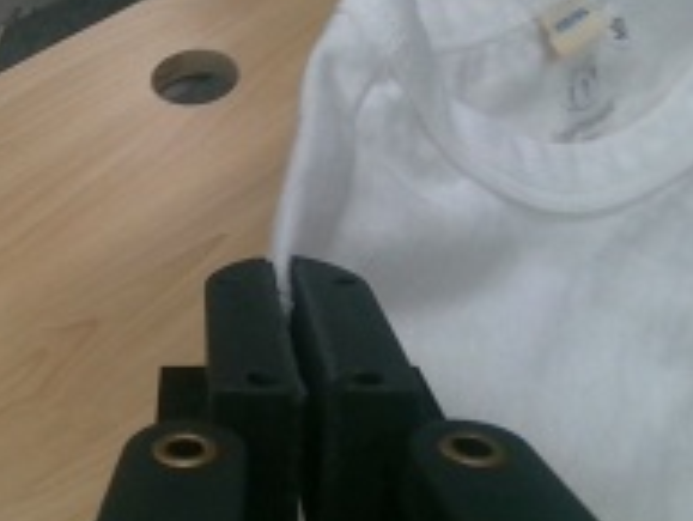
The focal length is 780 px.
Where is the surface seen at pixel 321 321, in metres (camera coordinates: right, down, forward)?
(-0.003, 0.007, 0.093)

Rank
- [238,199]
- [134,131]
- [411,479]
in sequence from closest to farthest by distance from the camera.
1. [411,479]
2. [238,199]
3. [134,131]

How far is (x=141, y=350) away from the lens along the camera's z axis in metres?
0.317

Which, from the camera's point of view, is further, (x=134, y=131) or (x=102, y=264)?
(x=134, y=131)

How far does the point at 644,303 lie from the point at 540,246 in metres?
0.039

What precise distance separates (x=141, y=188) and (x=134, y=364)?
101 mm

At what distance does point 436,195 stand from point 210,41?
31.2 cm

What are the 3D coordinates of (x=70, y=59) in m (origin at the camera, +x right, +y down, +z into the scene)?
(-0.162, -0.119, 0.439)

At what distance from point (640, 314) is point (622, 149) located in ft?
0.140

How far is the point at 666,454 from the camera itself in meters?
0.217

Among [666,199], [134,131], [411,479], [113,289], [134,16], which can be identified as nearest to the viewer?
[411,479]

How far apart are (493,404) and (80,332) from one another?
200mm

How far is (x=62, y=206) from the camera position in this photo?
366mm

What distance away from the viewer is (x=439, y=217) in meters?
0.180

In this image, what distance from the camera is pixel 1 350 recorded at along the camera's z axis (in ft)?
1.024

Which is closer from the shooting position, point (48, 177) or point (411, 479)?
point (411, 479)

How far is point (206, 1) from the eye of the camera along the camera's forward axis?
0.478m

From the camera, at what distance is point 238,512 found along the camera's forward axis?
6.3cm

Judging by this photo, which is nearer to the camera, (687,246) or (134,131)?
(687,246)

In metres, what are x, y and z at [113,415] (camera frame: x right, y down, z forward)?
(-0.092, 0.061, 0.297)

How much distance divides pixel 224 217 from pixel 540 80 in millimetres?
194

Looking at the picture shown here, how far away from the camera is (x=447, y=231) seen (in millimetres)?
182

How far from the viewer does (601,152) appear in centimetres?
21.2
